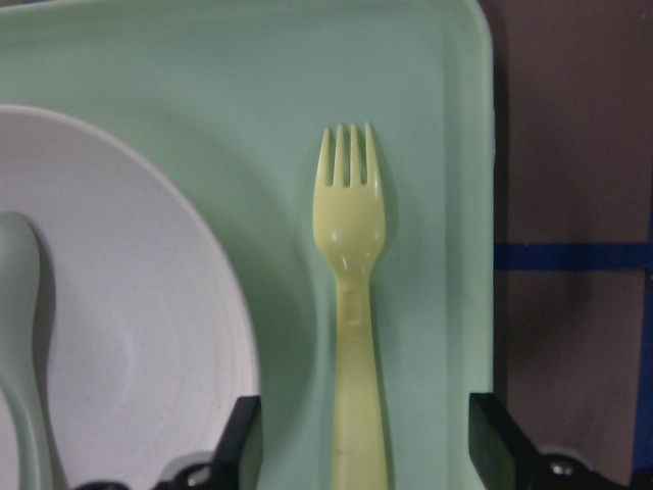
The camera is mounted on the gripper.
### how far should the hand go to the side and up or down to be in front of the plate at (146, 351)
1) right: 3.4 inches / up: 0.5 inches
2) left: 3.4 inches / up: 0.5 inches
2

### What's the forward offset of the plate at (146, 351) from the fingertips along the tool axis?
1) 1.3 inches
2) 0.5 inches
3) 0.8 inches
1

